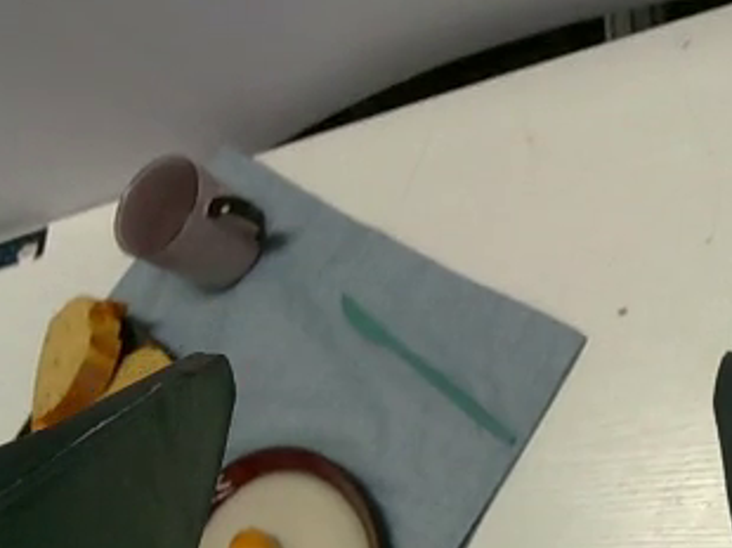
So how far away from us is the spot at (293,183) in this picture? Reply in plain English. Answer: Seen from the camera, the spot at (293,183) lies at a depth of 32.1 inches.
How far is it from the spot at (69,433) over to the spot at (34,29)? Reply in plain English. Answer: From the spot at (69,433) to the spot at (34,29) it is 27.7 inches.
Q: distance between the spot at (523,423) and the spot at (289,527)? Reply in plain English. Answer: The straight-line distance between the spot at (523,423) and the spot at (289,527) is 7.5 inches.
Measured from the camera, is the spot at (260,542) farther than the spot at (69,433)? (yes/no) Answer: yes
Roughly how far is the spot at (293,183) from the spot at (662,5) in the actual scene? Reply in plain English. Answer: The actual distance between the spot at (293,183) and the spot at (662,5) is close to 13.4 inches.
